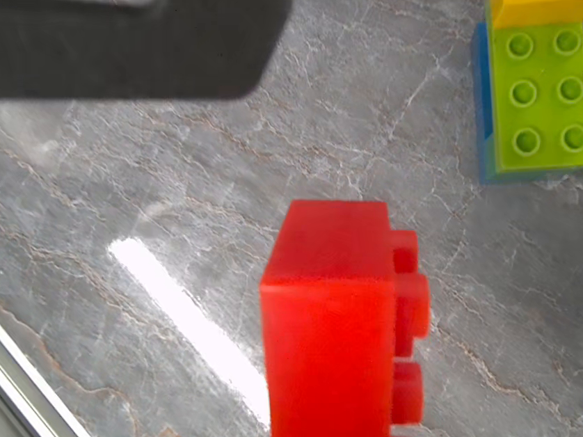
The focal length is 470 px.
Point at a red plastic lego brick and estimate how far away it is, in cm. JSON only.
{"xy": [345, 301], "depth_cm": 6.9}
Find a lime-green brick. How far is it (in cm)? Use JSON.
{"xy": [540, 83], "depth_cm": 16.7}
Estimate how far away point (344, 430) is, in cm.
7.6
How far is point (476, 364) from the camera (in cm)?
21.1
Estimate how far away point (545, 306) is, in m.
0.209
